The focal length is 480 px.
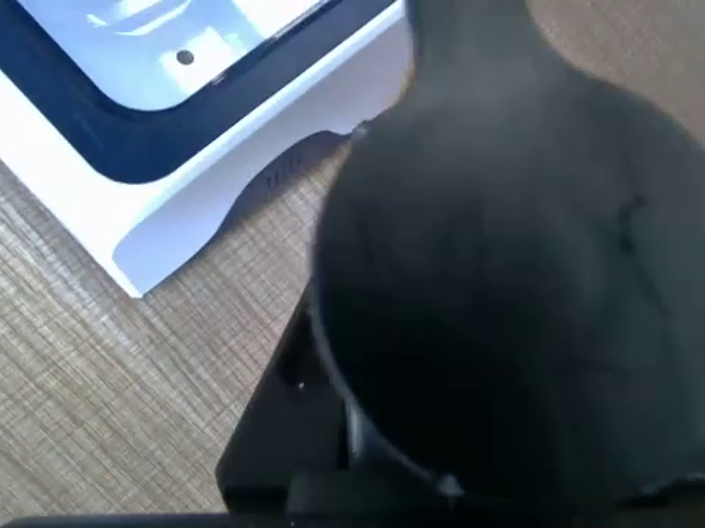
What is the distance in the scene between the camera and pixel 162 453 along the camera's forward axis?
0.470ft

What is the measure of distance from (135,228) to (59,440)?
77 mm

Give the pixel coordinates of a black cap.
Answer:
[532, 279]

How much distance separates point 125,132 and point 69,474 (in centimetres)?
9.9

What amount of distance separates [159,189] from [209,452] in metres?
0.08

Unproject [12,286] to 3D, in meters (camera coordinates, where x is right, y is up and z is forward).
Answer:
(-0.095, -0.006, 0.144)

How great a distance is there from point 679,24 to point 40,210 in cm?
27.2

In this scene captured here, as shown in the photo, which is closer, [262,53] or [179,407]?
[262,53]

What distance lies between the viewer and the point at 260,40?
0.10 metres

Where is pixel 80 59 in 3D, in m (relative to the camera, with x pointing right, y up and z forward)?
(-0.052, 0.040, 0.097)

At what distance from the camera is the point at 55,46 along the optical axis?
0.10m

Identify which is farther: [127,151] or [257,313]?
[257,313]

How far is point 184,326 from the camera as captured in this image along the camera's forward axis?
0.15 metres

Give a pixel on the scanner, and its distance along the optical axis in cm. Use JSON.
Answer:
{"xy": [181, 119], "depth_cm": 9.9}

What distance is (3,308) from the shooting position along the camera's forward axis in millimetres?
143

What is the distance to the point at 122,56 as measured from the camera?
3.88 inches

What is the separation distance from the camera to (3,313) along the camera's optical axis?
14.3 cm

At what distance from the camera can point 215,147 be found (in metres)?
0.10
